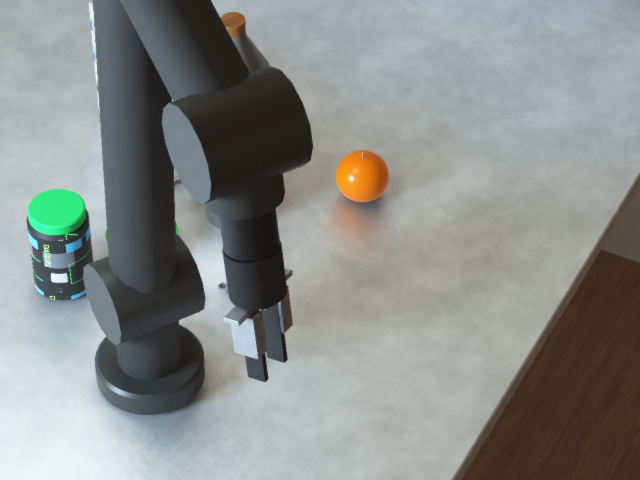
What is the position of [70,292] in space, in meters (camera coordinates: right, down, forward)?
(-0.307, 0.065, 2.574)

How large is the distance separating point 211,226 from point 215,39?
75.8 cm

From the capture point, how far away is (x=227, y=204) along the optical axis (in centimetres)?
195.6

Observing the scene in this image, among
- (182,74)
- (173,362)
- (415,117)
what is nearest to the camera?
(182,74)

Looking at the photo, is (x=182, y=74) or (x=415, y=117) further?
(x=415, y=117)

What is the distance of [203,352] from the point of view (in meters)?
2.485

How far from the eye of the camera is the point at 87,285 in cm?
240.1

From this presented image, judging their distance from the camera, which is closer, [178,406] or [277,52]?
[178,406]

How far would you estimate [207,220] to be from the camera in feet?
8.832

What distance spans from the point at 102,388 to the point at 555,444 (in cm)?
100.9

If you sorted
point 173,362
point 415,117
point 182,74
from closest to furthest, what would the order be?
point 182,74, point 173,362, point 415,117

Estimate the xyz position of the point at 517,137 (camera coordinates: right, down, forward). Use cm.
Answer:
(26.5, -13.8, 280.9)

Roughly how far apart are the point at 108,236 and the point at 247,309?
0.334 m

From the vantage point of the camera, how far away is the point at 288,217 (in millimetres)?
2697

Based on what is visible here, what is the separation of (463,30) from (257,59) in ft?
1.762

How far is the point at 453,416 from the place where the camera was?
245.7 centimetres

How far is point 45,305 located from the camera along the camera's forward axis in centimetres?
258.3

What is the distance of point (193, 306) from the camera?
2383mm

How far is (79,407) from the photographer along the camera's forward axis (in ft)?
8.086

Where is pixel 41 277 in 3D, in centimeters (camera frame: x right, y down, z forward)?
(-34.1, 4.6, 256.4)

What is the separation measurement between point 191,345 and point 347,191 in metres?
0.332

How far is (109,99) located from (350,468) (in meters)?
0.544
